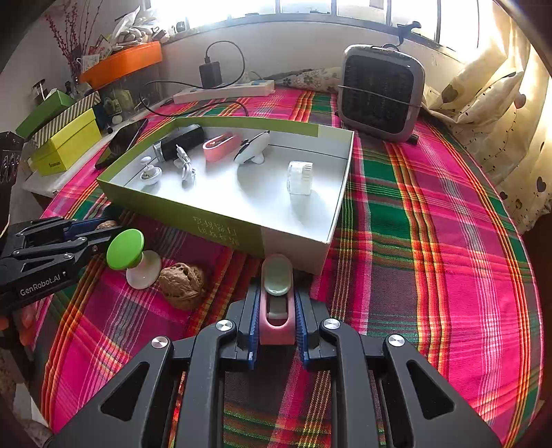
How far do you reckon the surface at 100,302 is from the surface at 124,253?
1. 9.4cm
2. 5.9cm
2. 5.9cm
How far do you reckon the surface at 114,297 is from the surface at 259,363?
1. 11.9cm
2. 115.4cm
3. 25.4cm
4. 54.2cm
1. 11.9cm
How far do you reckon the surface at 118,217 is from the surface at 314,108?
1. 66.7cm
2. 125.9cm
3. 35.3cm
3. 35.3cm
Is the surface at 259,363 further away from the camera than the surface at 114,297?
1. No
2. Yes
1. No
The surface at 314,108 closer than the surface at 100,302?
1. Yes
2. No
2. No
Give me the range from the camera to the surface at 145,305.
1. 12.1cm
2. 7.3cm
1. 12.1cm
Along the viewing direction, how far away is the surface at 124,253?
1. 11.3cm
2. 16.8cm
1. 11.3cm
